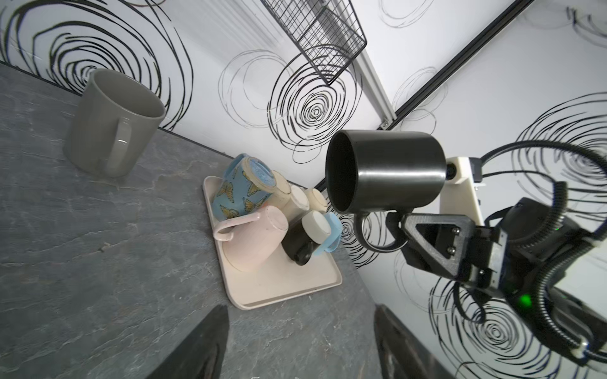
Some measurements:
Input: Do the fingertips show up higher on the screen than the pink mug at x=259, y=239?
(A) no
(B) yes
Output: (A)
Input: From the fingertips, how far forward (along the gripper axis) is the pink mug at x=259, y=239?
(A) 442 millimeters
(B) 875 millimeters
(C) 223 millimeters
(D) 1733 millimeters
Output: (C)
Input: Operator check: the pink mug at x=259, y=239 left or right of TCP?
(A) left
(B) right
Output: (A)
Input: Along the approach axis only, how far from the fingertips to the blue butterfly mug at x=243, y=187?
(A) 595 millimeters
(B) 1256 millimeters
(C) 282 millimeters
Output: (C)
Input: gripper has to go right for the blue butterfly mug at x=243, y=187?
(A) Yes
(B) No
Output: (B)
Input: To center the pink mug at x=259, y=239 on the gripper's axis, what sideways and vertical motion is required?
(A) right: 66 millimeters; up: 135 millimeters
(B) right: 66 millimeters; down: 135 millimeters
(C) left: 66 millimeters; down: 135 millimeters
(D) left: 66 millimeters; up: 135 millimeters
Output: (C)
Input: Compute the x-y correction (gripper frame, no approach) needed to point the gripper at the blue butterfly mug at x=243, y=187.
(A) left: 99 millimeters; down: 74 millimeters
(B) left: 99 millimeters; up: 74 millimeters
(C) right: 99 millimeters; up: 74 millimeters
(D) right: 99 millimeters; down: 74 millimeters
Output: (A)
